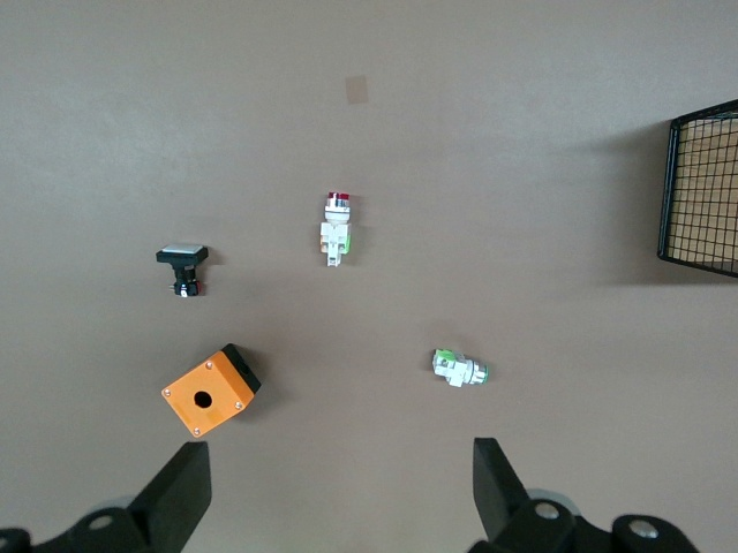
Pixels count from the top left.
- estimated depth of the button seen at (337, 235): 502 millimeters.
- range the spot at pixel (548, 517) to the button seen at (337, 235): 422 millimeters.
- the spot at pixel (246, 50) distance to camera: 502 millimeters.
